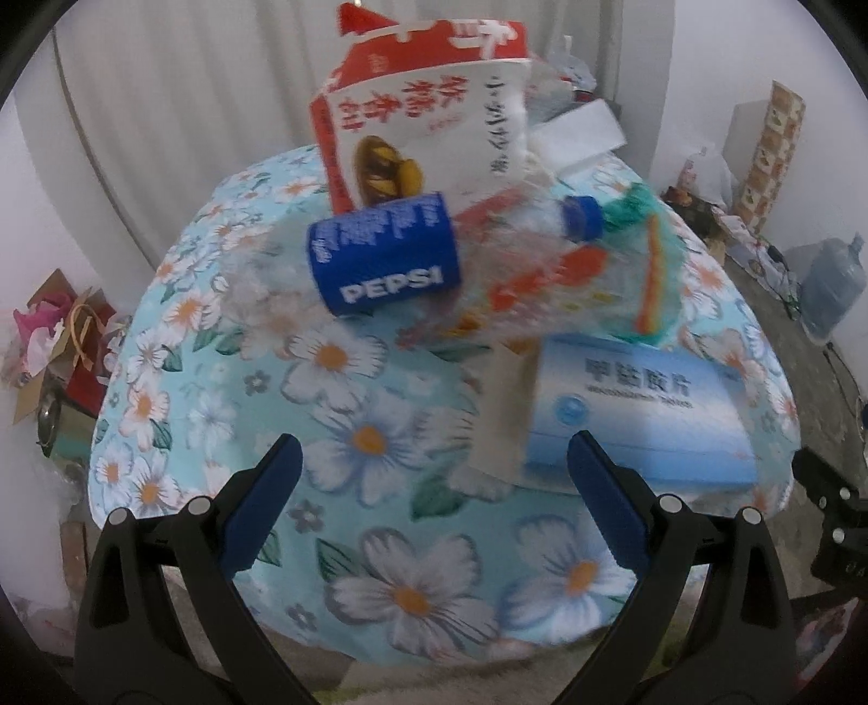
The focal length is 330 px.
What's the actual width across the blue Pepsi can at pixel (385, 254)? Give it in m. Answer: about 0.055 m
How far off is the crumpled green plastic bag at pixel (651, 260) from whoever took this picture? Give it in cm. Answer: about 13.4 cm
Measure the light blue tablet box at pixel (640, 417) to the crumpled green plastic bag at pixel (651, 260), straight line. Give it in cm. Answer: about 7.5 cm
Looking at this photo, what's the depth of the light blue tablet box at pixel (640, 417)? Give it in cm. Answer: about 12.9 cm
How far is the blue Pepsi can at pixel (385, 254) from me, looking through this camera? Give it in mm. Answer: about 169 mm
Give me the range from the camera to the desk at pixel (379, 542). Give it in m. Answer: about 0.134 m
